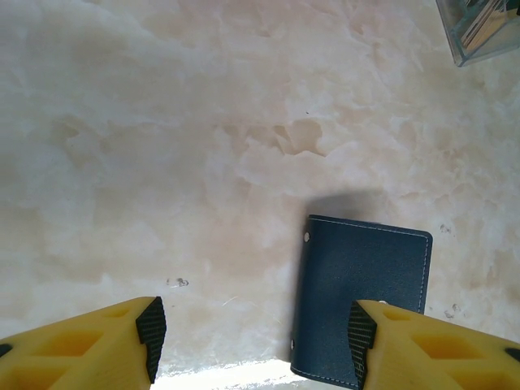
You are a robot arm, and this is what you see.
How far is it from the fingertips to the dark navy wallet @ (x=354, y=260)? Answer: Around 13.1 cm to the dark navy wallet @ (x=354, y=260).
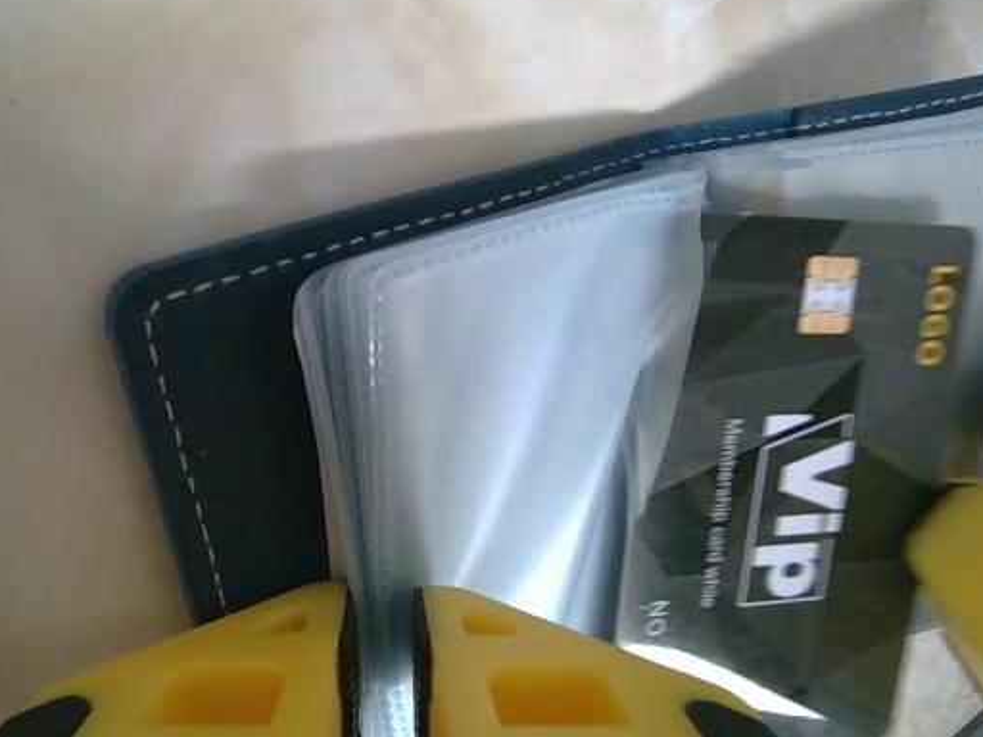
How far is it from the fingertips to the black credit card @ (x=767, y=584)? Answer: Around 6.2 cm to the black credit card @ (x=767, y=584).
